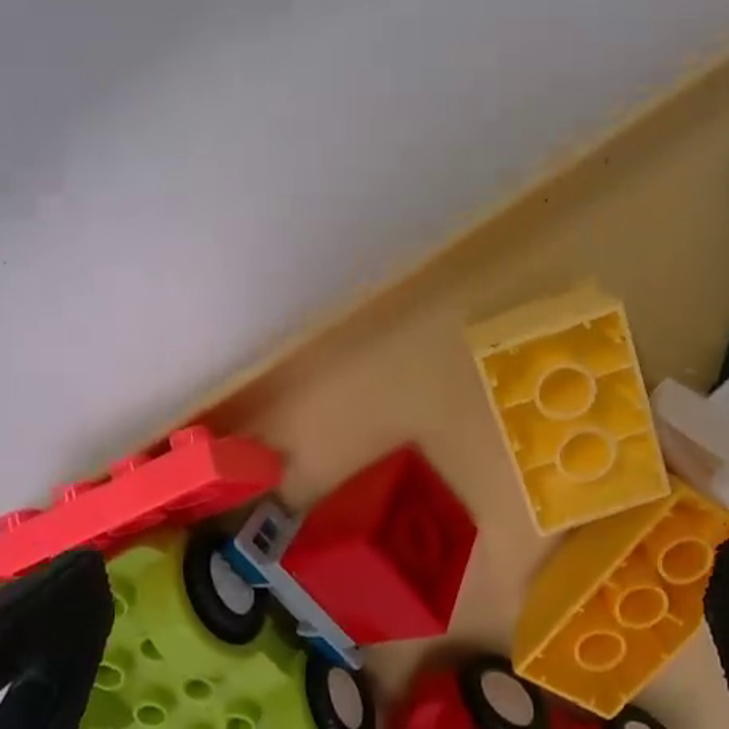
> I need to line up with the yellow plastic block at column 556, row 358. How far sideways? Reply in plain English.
The left/right displacement of the yellow plastic block at column 556, row 358 relative to the tool tip is 3.1 centimeters right.
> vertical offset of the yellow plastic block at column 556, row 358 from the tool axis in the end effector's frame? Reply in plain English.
In the eye-in-hand camera, the up/down gap between the gripper's aim and the yellow plastic block at column 556, row 358 is 1.3 centimeters up.
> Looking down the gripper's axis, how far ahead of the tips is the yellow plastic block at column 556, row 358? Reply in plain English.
Only counting the approach direction, the yellow plastic block at column 556, row 358 is forward of the fingertip plane by 4.8 centimeters.
